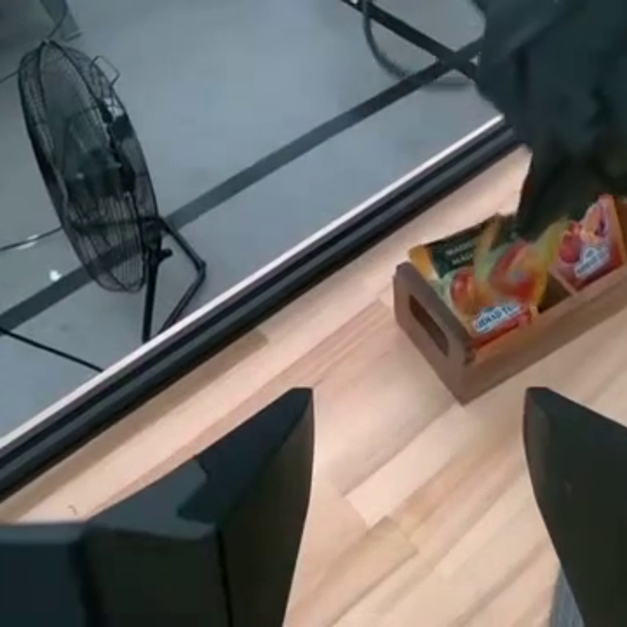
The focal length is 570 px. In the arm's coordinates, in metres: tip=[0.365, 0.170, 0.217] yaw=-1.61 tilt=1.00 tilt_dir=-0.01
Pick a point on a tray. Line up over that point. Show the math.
Tray: at (457, 349)
Spot straight below the gripper: (411, 622)
Error right in the image ≈ 0.028 m
Error up in the image ≈ 0.123 m
Image right, in the arm's axes = (cos(yaw), sin(yaw)) = (cos(-1.61), sin(-1.61)) = (-0.039, -0.999)
Image up, in the arm's axes = (-sin(yaw), cos(yaw)) = (0.999, -0.039)
Move = error right × image right + error up × image up = 0.028 × (-0.039, -0.999) + 0.123 × (0.999, -0.039) = (0.122, -0.033) m
Goal = tip + move = (0.365, 0.170) + (0.122, -0.033) = (0.487, 0.137) m
Length of the move = √(0.122² + (-0.033)²) = 0.126 m
Already lined up (within 0.02 m)? 0.126 ≥ 0.02, so no
